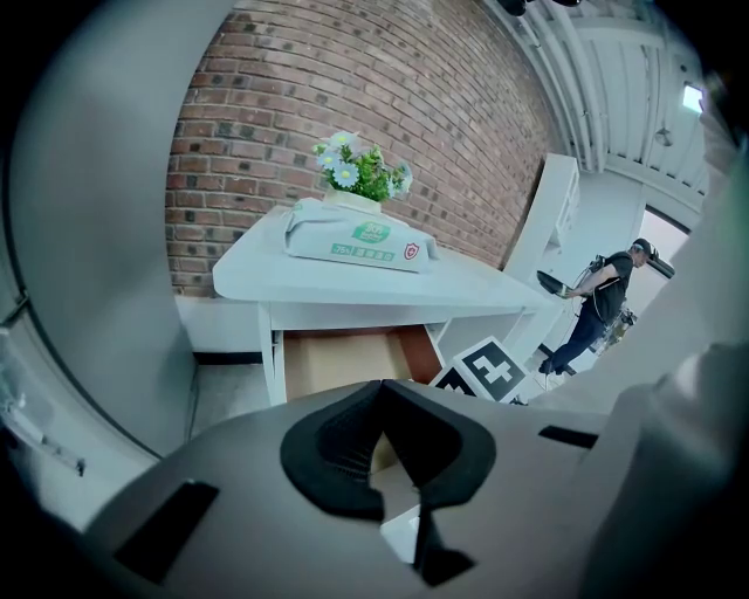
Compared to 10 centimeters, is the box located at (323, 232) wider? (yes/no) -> No
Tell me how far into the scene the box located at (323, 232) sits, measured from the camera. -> 14.2 centimeters
